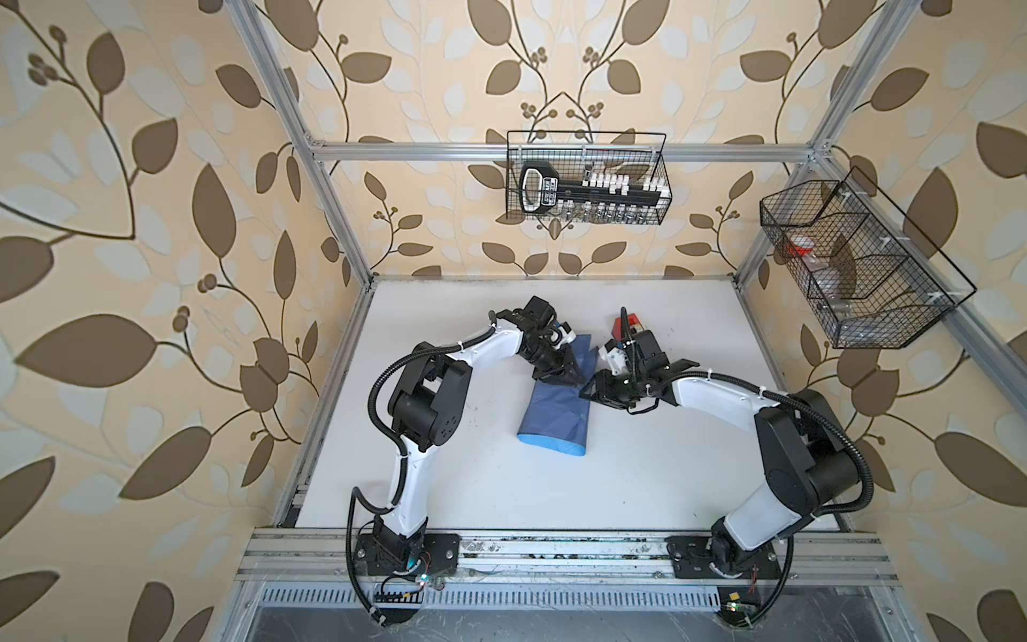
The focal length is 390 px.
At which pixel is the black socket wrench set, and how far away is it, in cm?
(599, 197), 84.7 cm
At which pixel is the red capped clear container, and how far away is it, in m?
(800, 244), 0.821 m
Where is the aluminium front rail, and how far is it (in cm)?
(271, 556), 76.4 cm
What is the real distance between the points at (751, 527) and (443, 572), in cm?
53.6
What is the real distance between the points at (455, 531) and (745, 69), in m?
1.111
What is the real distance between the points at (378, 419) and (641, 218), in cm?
69.4
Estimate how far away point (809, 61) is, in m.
0.801
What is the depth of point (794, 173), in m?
0.974
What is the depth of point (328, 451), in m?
0.904
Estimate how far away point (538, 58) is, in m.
0.800
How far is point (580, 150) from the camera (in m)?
0.916
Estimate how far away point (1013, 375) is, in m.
0.537
